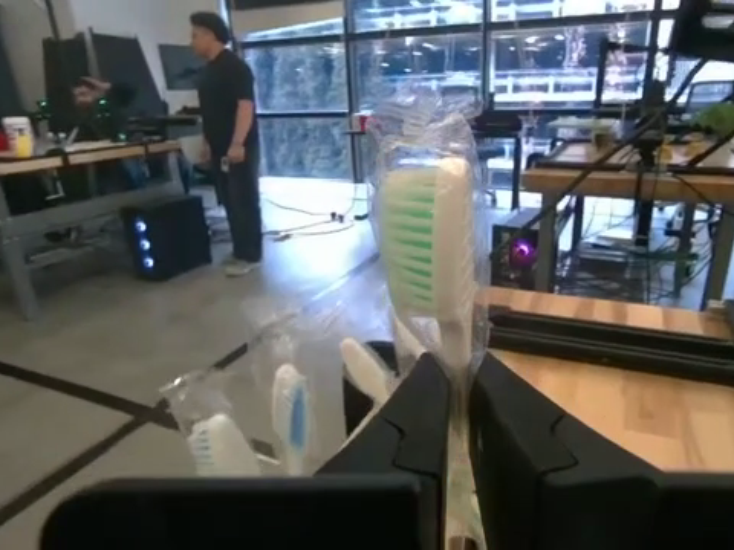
Measured from the camera, the spot at pixel (207,332) is 2.62m away.
The distance from the camera to the spot at pixel (297,112) is 5.33m.
Of the spot at pixel (3,329) and the spot at pixel (22,474), the one sitting further away is the spot at pixel (3,329).
Relative to the camera, the spot at pixel (158,262) sits at a depth of 3.30m.
The photo places the spot at pixel (158,168) at a depth of 3.70m.
The camera is separated from the spot at pixel (540,324) by 0.59m.
